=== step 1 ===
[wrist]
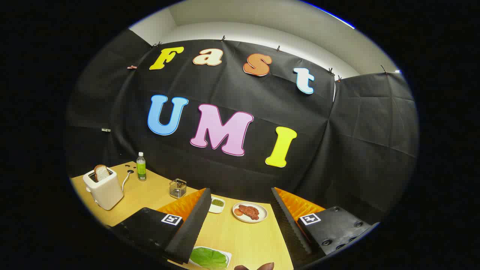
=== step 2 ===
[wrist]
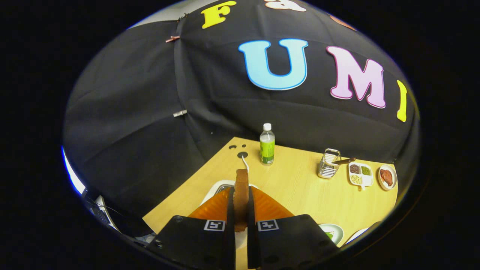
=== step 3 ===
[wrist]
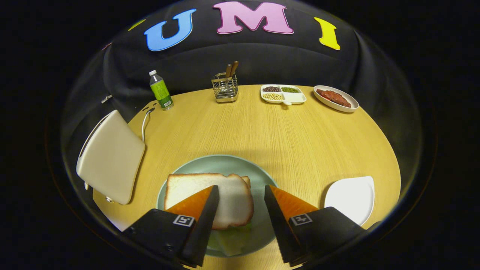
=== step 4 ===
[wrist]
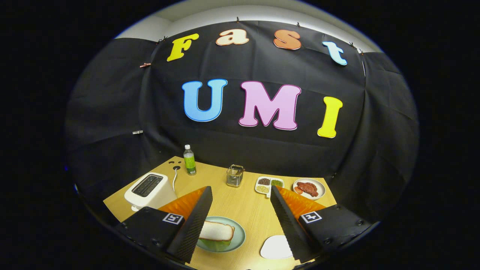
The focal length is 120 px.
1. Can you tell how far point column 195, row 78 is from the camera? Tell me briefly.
67.7 cm.
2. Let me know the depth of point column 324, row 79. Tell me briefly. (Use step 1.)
The camera is 76.8 cm from point column 324, row 79.
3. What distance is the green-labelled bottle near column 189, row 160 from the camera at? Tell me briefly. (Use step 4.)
Roughly 65.1 cm from the viewpoint.
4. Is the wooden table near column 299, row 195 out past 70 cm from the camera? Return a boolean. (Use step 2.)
false
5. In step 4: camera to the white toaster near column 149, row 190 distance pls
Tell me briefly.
Approximately 30.3 cm.
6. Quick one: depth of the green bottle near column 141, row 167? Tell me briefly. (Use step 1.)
53.5 cm, roughly.
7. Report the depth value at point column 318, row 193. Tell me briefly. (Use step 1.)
Somewhere near 71.6 cm.
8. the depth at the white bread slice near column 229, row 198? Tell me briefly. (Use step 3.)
I'd estimate 13.8 cm.
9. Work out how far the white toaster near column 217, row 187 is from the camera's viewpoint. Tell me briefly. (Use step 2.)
Estimated at 26.4 cm.
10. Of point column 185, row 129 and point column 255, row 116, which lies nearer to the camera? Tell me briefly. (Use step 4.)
Point column 255, row 116 sits closer.
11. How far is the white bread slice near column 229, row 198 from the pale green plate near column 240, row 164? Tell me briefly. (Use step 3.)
I'd say 7.5 cm.
